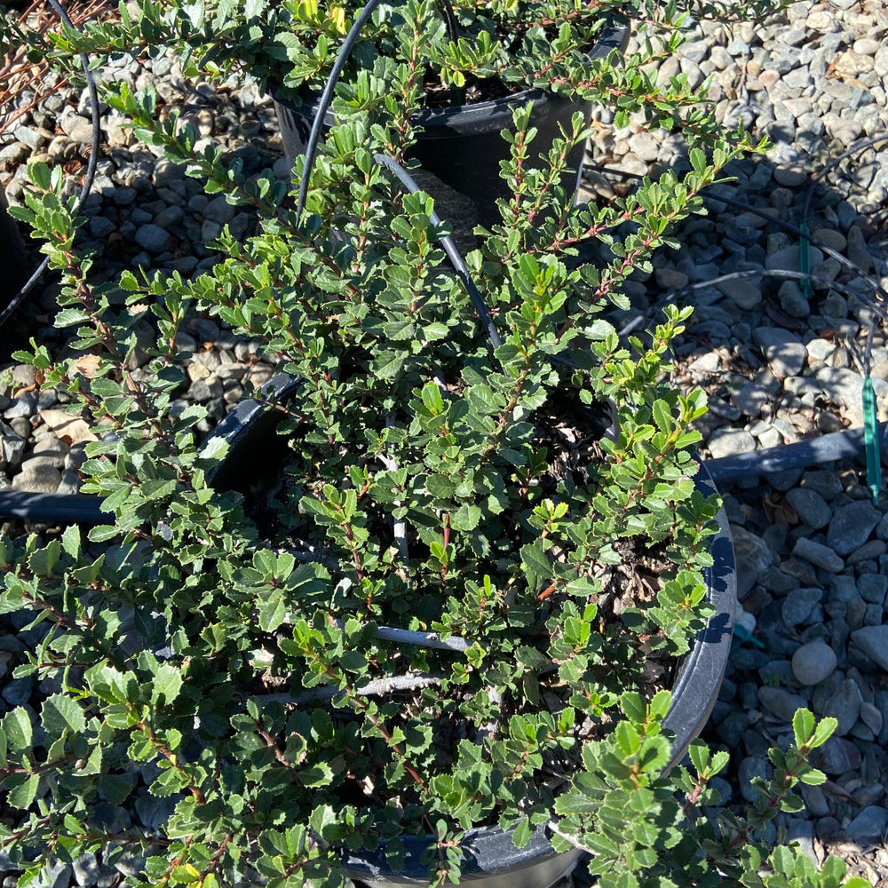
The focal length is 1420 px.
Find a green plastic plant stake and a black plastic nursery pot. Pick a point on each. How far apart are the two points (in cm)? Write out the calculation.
Green plastic plant stake: pixel (871, 440), depth ≈ 112.5 cm
Black plastic nursery pot: pixel (469, 141), depth ≈ 107.2 cm
Difference in the image plane ≈ 39.2 cm
Depth difference = 112.5 − 107.2 = 5.3 cm
Distance = √(difference in the image plane² + depth difference²) = √(39.2² + 5.3²) = 39.6 cm
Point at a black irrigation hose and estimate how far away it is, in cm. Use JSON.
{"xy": [449, 250], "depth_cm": 85.5}
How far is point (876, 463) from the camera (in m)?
1.12
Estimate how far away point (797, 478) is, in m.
1.14
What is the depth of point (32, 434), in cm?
116.3
